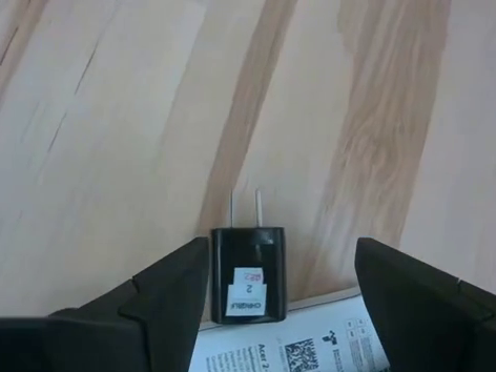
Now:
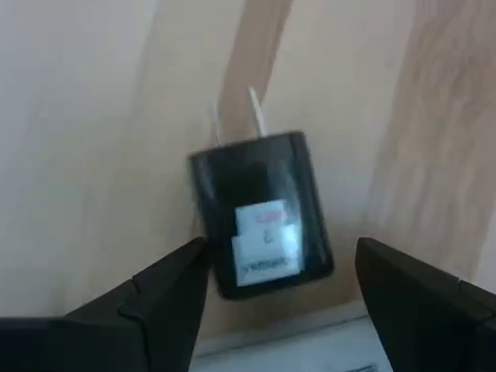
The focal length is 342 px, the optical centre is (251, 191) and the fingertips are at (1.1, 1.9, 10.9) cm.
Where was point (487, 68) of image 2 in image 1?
[394, 143]
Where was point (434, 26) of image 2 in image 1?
[360, 115]
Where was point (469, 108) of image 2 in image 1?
[382, 172]
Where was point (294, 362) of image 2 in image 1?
[257, 336]
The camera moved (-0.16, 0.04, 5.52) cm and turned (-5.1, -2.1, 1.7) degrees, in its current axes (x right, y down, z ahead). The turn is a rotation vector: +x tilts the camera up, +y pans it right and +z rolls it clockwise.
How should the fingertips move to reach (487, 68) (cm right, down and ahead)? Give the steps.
Same point in image 1: (394, 143)
Lens distortion: small
Corrected for the turn = (394, 143) rotated by (5.1, 2.1, -1.7) degrees = (410, 106)
Parallax in x = 410 - 487 = -77 px
Pixels from centre = 410 - 251 = 159 px
Depth = (focal length * move right - pixels from centre * move ahead) / parallax = (342 * (-0.16) - 159 * 5.52) / (-77) = (-54.72 - 877.68) / (-77) = -932.4 / (-77) = 12.1 cm
Right of the camera = (x - centre x) * depth / focal length = (487 - 251) * 12.1 / 342 = 8.3 cm
Down from the camera = (y - centre y) * depth / focal length = (68 - 191) * 12.1 / 342 = -4.4 cm
Offset = (right, down, depth) - fingertips = (8.3, -4.4, 12.1) - (1.1, 1.9, 10.9) = (7.2, -6.3, 1.2) cm
Is that point where the fingertips would close? no
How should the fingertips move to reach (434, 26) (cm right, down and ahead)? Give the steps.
Same point in image 1: (360, 115)
Lens distortion: small
Corrected for the turn = (360, 115) rotated by (5.1, 2.1, -1.7) degrees = (374, 78)
Parallax in x = 374 - 434 = -60 px
Pixels from centre = 374 - 251 = 123 px
Depth = (focal length * move right - pixels from centre * move ahead) / parallax = (342 * (-0.16) - 123 * 5.52) / (-60) = (-54.72 - 678.96) / (-60) = -733.68 / (-60) = 12.2 cm
Right of the camera = (x - centre x) * depth / focal length = (434 - 251) * 12.2 / 342 = 6.5 cm
Down from the camera = (y - centre y) * depth / focal length = (26 - 191) * 12.2 / 342 = -5.9 cm
Offset = (right, down, depth) - fingertips = (6.5, -5.9, 12.2) - (1.1, 1.9, 10.9) = (5.4, -7.8, 1.3) cm
Is that point where the fingertips would close? no
